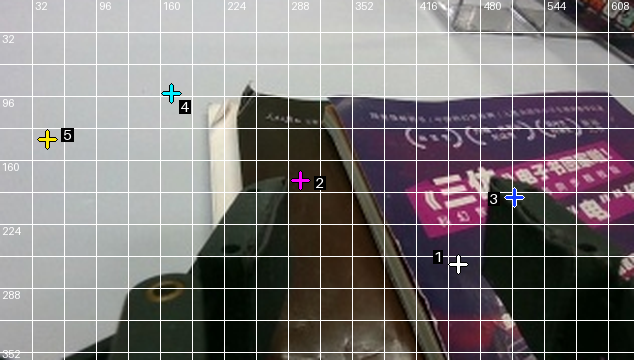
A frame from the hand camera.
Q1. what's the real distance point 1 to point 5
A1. Straight line: 0.175 m.

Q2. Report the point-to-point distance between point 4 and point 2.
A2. Straight line: 0.088 m.

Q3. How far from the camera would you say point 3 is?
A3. About 0.088 m from the camera.

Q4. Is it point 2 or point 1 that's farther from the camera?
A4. Point 2 is further away.

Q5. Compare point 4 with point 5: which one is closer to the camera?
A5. That would be point 5.

